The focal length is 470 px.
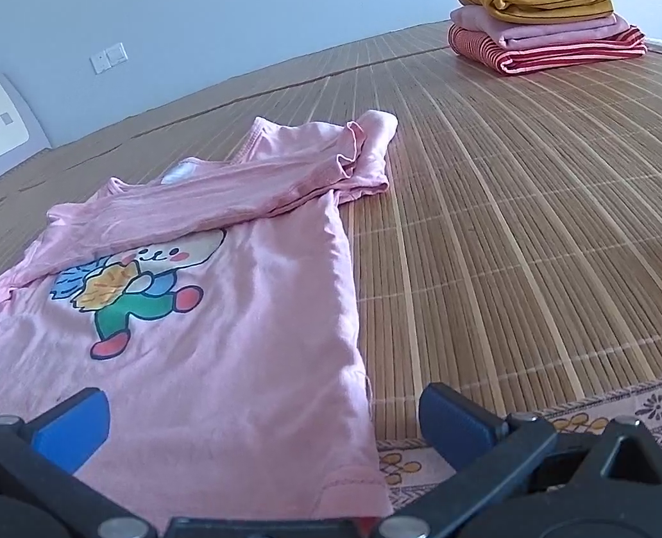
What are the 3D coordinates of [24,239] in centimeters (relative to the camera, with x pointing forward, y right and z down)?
(49.9, -37.4, -3.9)

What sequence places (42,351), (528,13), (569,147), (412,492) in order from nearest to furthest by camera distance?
(412,492) → (42,351) → (569,147) → (528,13)

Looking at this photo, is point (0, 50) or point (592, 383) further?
point (0, 50)

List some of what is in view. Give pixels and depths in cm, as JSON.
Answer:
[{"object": "T-shirt", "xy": [203, 346], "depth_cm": 21.7}]

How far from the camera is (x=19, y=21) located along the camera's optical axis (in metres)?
1.64

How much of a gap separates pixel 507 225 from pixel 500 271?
40 mm

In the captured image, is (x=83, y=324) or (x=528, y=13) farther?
(x=528, y=13)

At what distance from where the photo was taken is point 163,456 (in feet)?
0.54

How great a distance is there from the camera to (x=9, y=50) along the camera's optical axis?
1.71 metres

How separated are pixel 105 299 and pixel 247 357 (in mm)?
140

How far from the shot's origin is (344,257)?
0.24 metres

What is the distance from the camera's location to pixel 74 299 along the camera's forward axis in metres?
0.30

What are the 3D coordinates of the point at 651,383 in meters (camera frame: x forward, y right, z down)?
(0.131, 0.109, 0.037)

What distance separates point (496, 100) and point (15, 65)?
225.9 cm

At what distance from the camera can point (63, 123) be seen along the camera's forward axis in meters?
1.90

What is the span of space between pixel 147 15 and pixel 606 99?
1.87 meters

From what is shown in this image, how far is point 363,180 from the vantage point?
11.70 inches

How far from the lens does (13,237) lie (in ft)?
1.74
